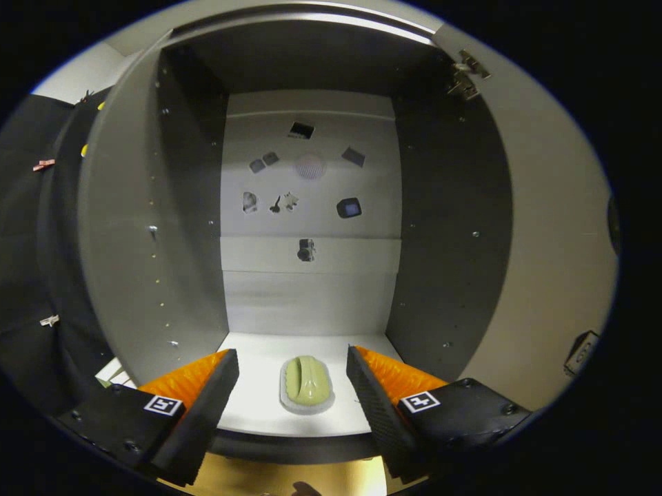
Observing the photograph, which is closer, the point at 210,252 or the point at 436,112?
the point at 436,112

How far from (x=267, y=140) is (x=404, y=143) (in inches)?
10.26

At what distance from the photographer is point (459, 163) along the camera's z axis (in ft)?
0.756

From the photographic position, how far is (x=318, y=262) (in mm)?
411

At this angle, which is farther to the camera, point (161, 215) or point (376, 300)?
point (376, 300)

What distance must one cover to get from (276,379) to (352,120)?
0.553 metres

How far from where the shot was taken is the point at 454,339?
226 millimetres

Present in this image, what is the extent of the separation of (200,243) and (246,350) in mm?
235

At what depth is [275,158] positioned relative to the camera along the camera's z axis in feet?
1.255

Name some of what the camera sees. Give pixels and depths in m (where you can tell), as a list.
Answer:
- cabinet floor (261, 406): 0.216 m
- hinge (467, 72)
- open door (543, 276)
- side wall (123, 241): 0.136 m
- back wall (310, 289): 0.416 m

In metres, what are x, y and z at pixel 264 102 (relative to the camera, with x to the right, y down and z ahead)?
(-0.121, -0.354, 0.364)

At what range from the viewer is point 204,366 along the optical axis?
0.334 feet

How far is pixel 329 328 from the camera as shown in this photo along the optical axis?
435 mm

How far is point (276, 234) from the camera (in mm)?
396

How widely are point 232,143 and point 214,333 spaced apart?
41.3 cm

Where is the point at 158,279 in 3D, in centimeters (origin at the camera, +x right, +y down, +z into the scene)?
(-18.4, 3.8, 19.0)

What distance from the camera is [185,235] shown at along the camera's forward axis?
25.4cm

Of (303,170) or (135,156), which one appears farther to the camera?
(303,170)
